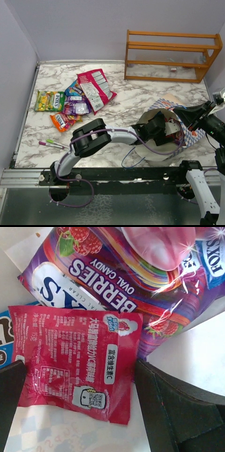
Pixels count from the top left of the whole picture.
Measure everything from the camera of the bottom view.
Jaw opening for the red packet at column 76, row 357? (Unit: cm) 9.3 cm.
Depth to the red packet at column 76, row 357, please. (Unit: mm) 133 mm.
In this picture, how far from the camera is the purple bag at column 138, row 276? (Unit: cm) 11.7 cm.
